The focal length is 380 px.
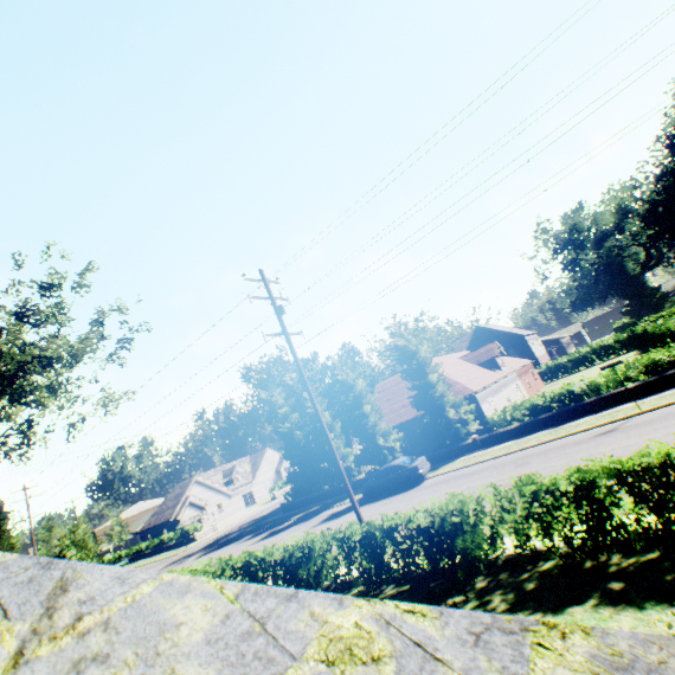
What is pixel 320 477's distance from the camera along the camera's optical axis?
3404 centimetres

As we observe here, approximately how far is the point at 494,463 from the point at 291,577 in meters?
12.4

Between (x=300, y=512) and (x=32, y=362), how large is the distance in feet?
73.7

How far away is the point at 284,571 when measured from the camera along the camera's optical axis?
1351cm

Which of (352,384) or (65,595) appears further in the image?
(352,384)

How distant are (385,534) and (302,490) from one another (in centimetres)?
2619

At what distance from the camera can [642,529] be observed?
304 inches

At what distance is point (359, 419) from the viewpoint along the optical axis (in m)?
32.1

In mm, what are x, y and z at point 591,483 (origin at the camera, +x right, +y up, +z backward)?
(5363, -3091, -8327)

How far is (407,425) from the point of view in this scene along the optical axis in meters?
33.0

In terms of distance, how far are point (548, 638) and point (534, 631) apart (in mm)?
29

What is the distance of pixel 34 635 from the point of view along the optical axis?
28.0 inches

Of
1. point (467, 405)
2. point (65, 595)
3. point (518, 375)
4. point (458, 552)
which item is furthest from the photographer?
point (518, 375)

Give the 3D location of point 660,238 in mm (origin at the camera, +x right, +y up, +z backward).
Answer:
(46461, 14270, -55477)

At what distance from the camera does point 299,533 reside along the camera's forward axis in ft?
80.8

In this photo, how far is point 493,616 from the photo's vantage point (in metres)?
0.94

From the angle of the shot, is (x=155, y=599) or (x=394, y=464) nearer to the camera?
(x=155, y=599)

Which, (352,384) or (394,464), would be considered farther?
(352,384)

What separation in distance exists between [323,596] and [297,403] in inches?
1586

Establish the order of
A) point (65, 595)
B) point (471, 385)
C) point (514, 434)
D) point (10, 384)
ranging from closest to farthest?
point (65, 595)
point (10, 384)
point (514, 434)
point (471, 385)

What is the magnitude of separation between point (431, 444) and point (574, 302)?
219 feet

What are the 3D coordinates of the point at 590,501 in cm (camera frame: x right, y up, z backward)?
(531, -345, -831)

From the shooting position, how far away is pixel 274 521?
33549 mm
